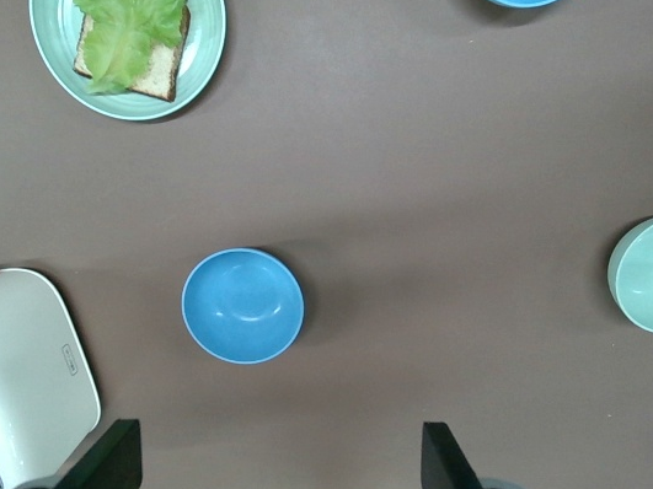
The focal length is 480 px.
(1) Determine the axial distance between the fingertips and the blue bowl at (x=242, y=302). A rough figure will do.
Solution: 40 cm
(2) teleop check: sideways distance from claw to the blue bowl at (x=242, y=302)? A rough figure will do.
Solution: Left: 8 cm
